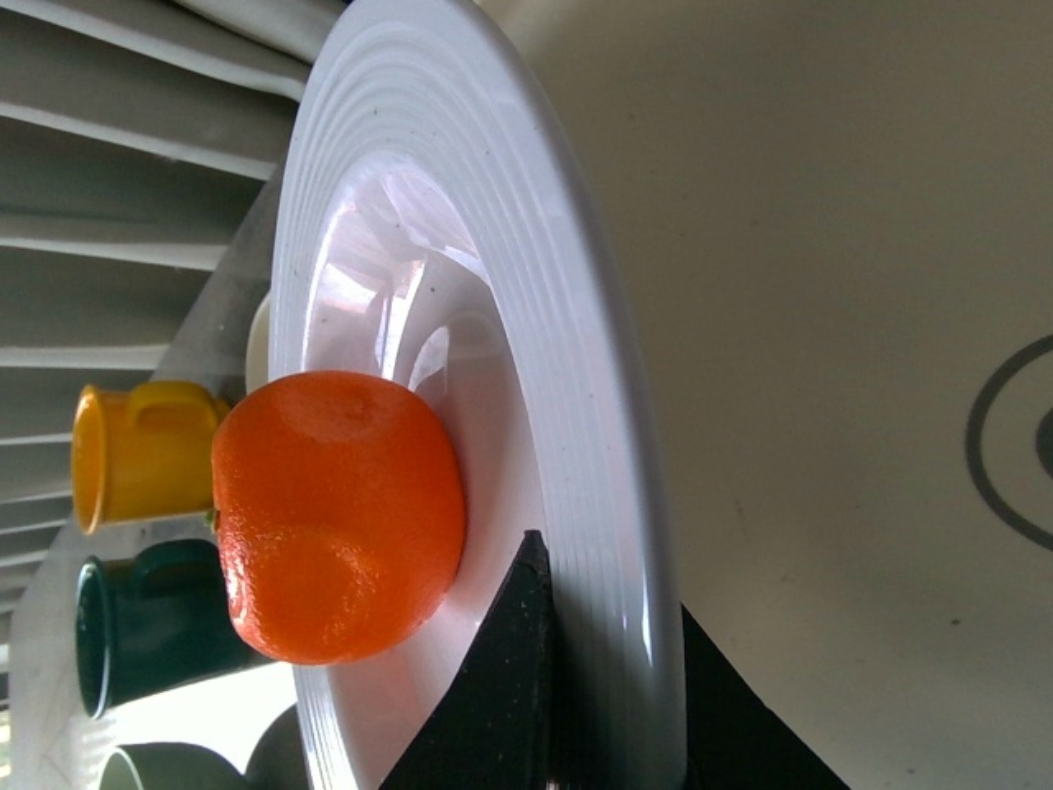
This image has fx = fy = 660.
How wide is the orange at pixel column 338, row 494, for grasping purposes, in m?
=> The orange at pixel column 338, row 494: about 0.055 metres.
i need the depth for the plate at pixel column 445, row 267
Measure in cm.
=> Depth: 15.9 centimetres.
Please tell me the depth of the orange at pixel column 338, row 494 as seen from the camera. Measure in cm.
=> Approximately 14.2 centimetres.
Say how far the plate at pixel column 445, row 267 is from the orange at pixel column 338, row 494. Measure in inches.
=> Around 2.3 inches.
